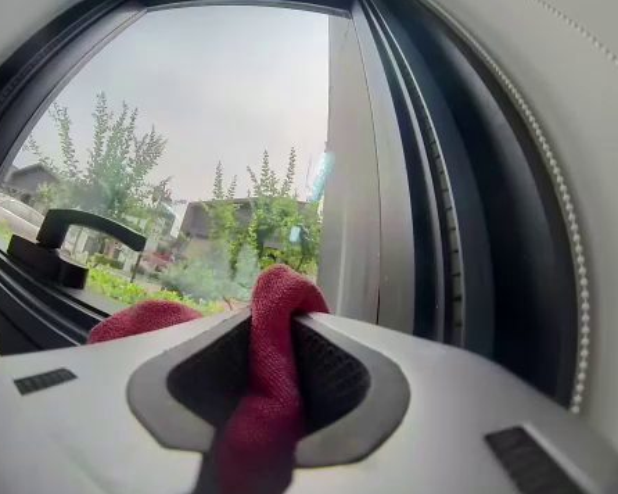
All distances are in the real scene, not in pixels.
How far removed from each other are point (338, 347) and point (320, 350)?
0.51 inches

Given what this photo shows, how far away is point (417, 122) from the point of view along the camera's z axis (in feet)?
0.54

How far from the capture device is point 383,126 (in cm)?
21.4

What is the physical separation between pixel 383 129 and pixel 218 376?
26.0 cm

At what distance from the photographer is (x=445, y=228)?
0.451 feet

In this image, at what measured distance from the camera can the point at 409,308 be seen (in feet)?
0.48

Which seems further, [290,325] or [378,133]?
[378,133]

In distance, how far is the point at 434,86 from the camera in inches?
6.37

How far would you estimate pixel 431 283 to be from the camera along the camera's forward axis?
140mm

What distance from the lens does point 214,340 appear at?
72mm

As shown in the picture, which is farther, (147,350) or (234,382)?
(234,382)

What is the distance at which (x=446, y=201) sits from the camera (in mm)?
138

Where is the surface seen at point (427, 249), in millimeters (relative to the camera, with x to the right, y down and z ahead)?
(86, 3, 148)

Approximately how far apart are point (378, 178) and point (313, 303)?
0.17 m

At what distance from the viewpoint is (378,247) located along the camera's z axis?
0.21 metres

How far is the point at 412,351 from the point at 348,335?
0.03 metres

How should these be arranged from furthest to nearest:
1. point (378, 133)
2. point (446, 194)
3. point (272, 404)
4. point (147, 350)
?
point (378, 133) > point (446, 194) > point (272, 404) > point (147, 350)

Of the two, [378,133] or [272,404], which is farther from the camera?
[378,133]

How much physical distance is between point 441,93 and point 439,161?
86mm

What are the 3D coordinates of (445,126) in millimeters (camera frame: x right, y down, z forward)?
(120, -96, 149)

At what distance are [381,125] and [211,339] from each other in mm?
257

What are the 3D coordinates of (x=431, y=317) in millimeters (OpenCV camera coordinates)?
(83, 48, 134)

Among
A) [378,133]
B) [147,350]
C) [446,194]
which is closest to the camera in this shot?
[147,350]
